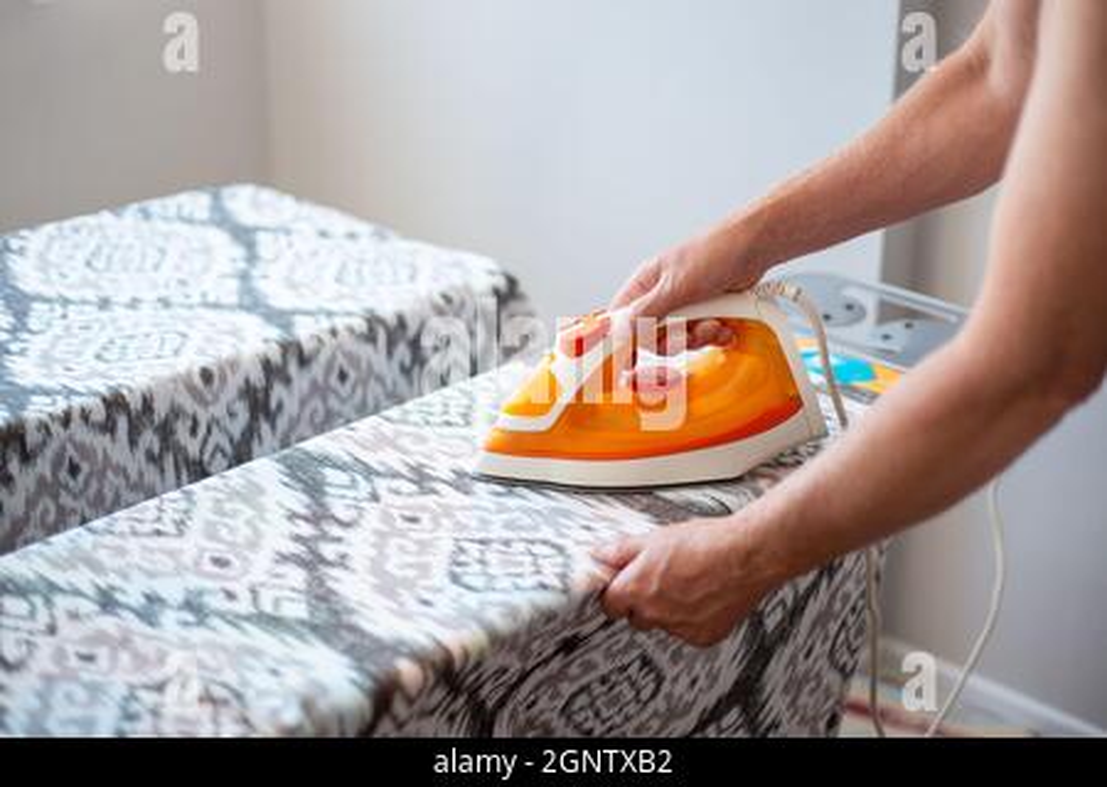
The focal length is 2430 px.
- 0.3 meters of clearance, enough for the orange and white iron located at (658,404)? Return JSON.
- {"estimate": true}
